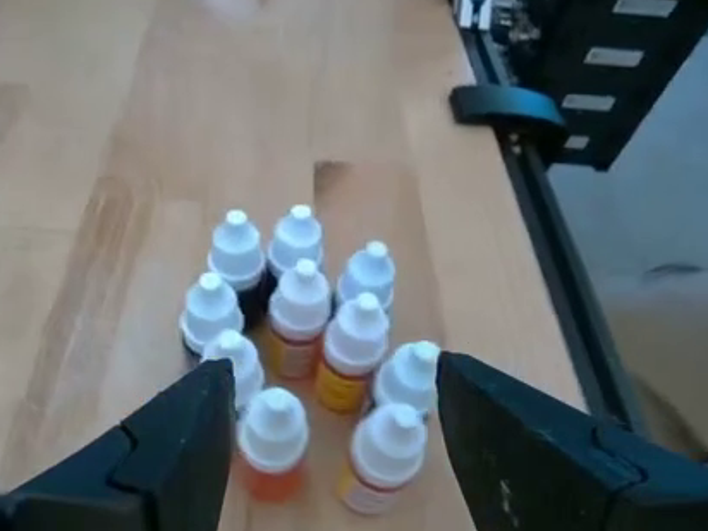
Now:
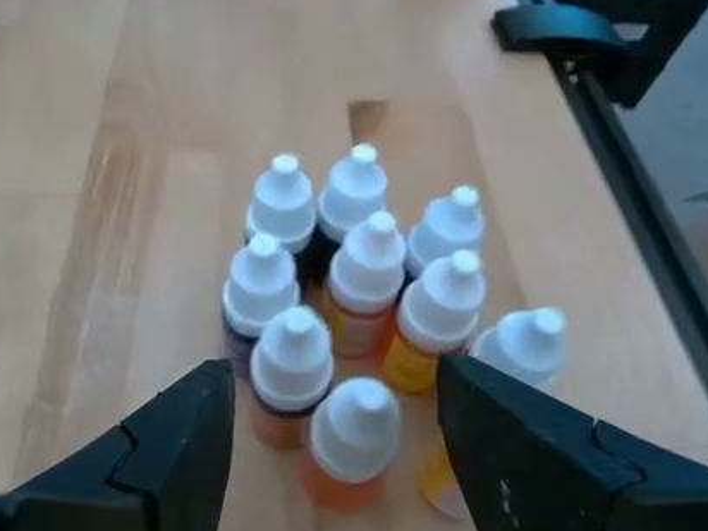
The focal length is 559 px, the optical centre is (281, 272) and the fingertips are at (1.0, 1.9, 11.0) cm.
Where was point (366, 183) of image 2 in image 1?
[303, 235]
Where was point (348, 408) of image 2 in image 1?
[262, 410]
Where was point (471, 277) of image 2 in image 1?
[372, 313]
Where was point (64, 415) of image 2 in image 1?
[47, 414]
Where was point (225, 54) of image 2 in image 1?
[214, 116]
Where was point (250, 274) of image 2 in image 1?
[200, 303]
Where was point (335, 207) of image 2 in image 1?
[281, 253]
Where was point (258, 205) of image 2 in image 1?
[215, 248]
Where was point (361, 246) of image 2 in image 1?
[291, 286]
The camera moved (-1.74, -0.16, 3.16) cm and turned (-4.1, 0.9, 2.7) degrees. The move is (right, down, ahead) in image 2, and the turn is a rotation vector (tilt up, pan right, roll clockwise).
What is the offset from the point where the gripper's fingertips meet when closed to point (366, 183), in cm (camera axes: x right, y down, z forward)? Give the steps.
Match in image 1: (303, 235)
Lens distortion: small
Corrected for the turn = (303, 235) rotated by (4.1, -0.9, -2.7) degrees = (292, 194)
Disparity in x = 292 - 366 = -74 px
Pixels from centre = 292 - 281 = 11 px
Depth = (focal length * move right - pixels from centre * move ahead) / disparity = (559 * (-1.74) - 11 * 3.16) / (-74) = (-972.66 - 34.76) / (-74) = -1007.42 / (-74) = 13.6 cm
Right of the camera = (x - centre x) * depth / focal length = (366 - 281) * 13.6 / 559 = 2.1 cm
Down from the camera = (y - centre y) * depth / focal length = (183 - 272) * 13.6 / 559 = -2.2 cm
Offset = (right, down, depth) - fingertips = (2.1, -2.2, 13.6) - (1.0, 1.9, 11.0) = (1.1, -4.1, 2.6) cm
Between the fingers? no
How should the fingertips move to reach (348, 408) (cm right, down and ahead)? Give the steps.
Match in image 1: (262, 410)
Lens distortion: small
Corrected for the turn = (262, 410) rotated by (4.1, -0.9, -2.7) degrees = (259, 369)
Disparity in x = 259 - 348 = -89 px
Pixels from centre = 259 - 281 = -22 px
Depth = (focal length * move right - pixels from centre * move ahead) / disparity = (559 * (-1.74) - (-22) * 3.16) / (-89) = (-972.66 - (-69.52)) / (-89) = -903.14 / (-89) = 10.1 cm
Right of the camera = (x - centre x) * depth / focal length = (348 - 281) * 10.1 / 559 = 1.2 cm
Down from the camera = (y - centre y) * depth / focal length = (408 - 272) * 10.1 / 559 = 2.5 cm
Offset = (right, down, depth) - fingertips = (1.2, 2.5, 10.1) - (1.0, 1.9, 11.0) = (0.2, 0.6, -0.9) cm
Between the fingers? yes
